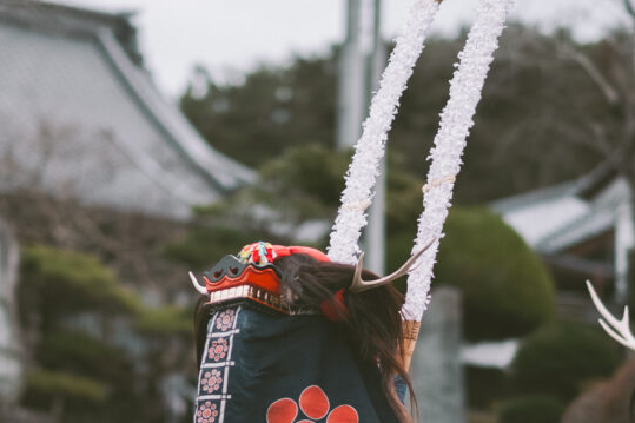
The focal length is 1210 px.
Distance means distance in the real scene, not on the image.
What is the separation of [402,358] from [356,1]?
8.06 metres

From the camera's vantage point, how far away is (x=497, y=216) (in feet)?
47.3

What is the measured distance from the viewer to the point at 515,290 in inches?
543

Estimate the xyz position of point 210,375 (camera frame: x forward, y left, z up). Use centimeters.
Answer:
(355, 32, -48)

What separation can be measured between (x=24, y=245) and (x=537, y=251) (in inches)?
348

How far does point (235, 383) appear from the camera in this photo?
11.5 feet

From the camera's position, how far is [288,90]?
98.0 ft

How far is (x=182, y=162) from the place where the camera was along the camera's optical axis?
22354 mm

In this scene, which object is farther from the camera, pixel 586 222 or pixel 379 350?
pixel 586 222

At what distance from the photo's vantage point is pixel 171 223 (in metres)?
20.1

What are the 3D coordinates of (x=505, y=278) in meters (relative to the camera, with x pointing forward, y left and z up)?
(13.73, -2.13, -0.76)

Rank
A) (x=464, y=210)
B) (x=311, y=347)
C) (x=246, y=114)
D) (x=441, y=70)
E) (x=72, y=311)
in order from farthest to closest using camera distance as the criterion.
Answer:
(x=246, y=114)
(x=441, y=70)
(x=72, y=311)
(x=464, y=210)
(x=311, y=347)

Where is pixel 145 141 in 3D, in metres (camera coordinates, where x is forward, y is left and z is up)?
(22.70, 3.23, 1.30)

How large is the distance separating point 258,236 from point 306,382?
9.66 m

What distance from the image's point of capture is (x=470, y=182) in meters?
27.9

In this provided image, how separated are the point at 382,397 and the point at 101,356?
15299 millimetres

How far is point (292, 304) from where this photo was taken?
3.59 m

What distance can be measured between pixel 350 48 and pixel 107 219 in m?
9.50

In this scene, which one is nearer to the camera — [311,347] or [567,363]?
[311,347]

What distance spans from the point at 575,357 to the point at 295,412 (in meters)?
9.24

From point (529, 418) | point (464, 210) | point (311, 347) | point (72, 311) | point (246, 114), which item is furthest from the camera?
point (246, 114)

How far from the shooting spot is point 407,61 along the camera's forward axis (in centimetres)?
413

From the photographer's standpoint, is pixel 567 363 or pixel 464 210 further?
pixel 464 210
